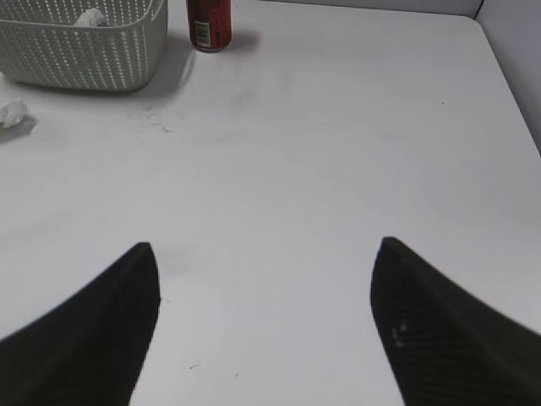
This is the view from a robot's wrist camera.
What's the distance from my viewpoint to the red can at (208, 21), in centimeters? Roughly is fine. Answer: 51 cm
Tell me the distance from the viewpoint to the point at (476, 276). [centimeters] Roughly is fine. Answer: 35 cm
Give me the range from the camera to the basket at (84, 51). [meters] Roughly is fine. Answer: 0.43 m
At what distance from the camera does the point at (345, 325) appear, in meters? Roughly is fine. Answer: 0.32 m
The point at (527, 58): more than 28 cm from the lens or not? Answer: yes
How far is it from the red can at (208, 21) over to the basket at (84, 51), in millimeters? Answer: 155 mm
